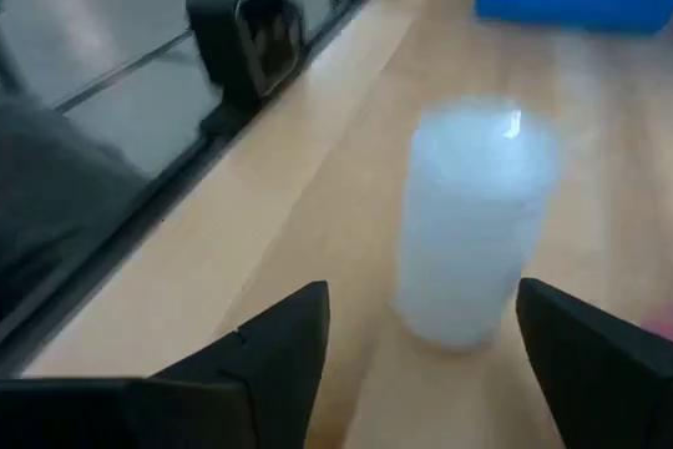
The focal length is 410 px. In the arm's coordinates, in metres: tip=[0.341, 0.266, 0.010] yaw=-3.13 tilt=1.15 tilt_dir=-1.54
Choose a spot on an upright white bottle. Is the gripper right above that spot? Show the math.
Upright white bottle: at (472, 225)
Going straight down, the gripper lands at: (422, 296)
Offset right in the picture ≈ 0.009 m
Offset up in the picture ≈ -0.008 m, after correcting for the viewing angle (in raw pixels, the point is above the landing spot)
Picture right, in the arm's axes = (cos(yaw), sin(yaw)) = (cos(-3.13), sin(-3.13)) = (-1.000, -0.012)
Picture up, in the arm's axes = (-sin(yaw), cos(yaw)) = (0.012, -1.000)
Move = offset right × picture right + offset up × picture up = 0.009 × (-1.000, -0.012) + (-0.008) × (0.012, -1.000) = (-0.009, 0.008) m
Target = tip + move = (0.341, 0.266) + (-0.009, 0.008) = (0.332, 0.274) m
Distance to move = √((-0.009)² + 0.008²) = 0.012 m
Lined up (within 0.02 m)? 0.012 < 0.02, so yes
